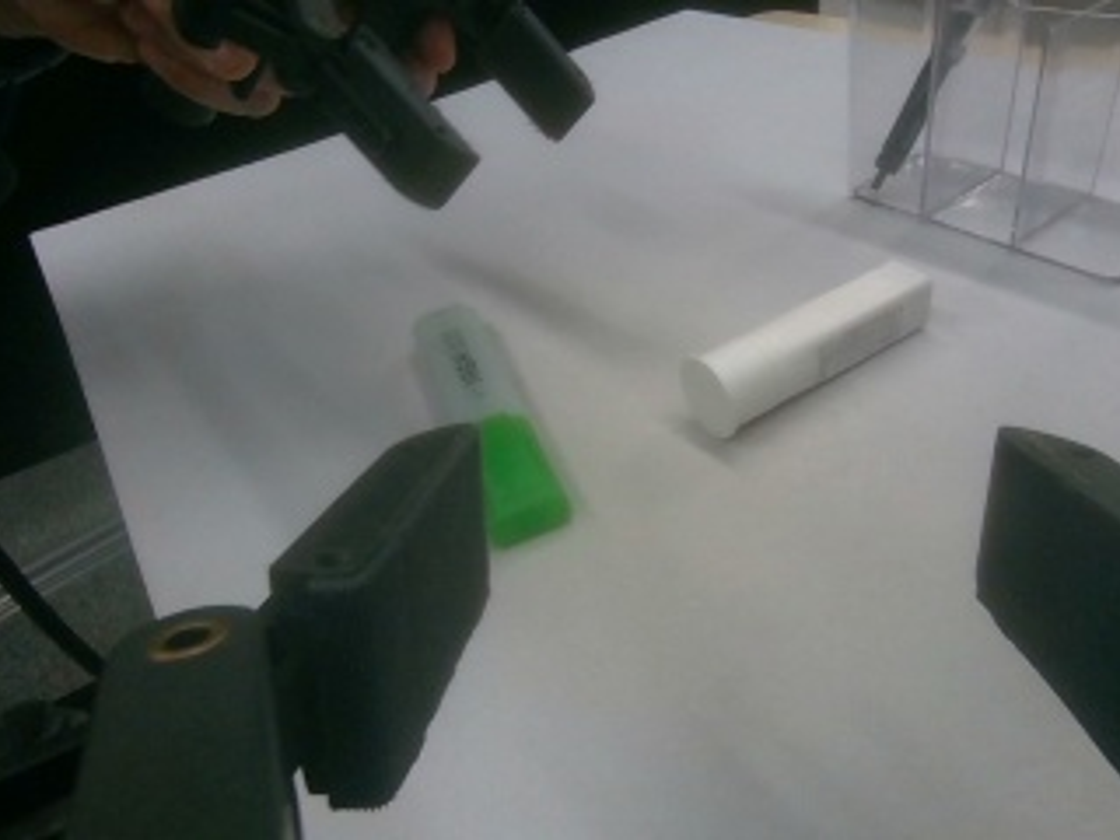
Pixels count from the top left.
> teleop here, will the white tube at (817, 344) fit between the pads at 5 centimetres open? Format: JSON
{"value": true}
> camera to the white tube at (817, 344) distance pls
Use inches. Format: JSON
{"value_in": 9.2}
